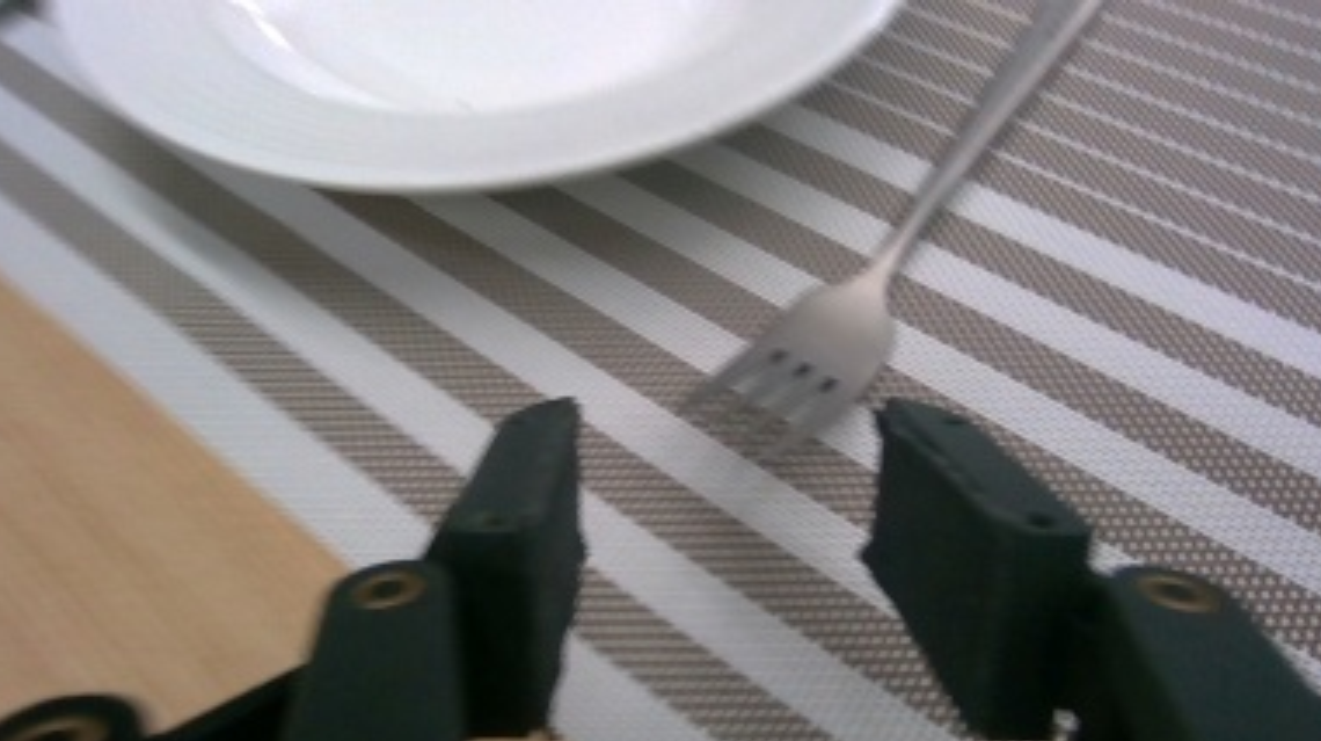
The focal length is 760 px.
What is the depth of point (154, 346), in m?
0.164
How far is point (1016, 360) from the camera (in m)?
0.154
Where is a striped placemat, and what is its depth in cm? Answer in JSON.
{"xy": [1148, 307], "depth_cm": 15.9}
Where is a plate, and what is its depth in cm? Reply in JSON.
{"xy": [231, 88], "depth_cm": 15.9}
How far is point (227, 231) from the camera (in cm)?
17.9
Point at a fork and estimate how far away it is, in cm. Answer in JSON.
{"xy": [801, 373], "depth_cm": 15.2}
